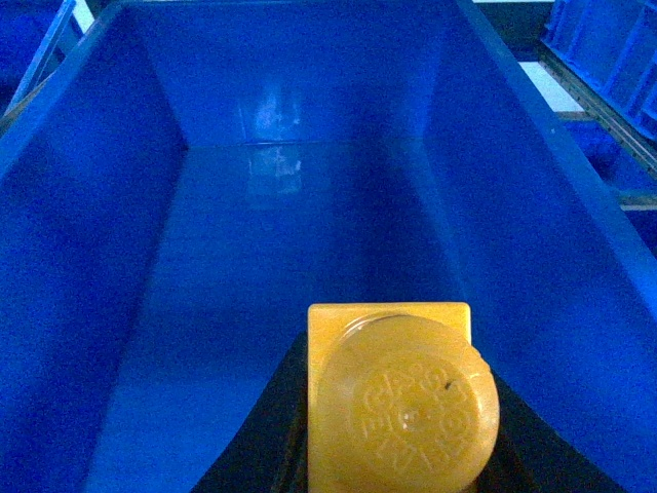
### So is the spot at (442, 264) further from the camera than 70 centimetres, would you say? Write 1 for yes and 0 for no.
0

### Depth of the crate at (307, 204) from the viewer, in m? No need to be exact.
0.45

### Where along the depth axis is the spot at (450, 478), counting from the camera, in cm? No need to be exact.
6

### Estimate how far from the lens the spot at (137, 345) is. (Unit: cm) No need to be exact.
35

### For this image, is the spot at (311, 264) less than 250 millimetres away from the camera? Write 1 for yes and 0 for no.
0

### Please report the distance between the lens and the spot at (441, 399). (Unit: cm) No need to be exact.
6

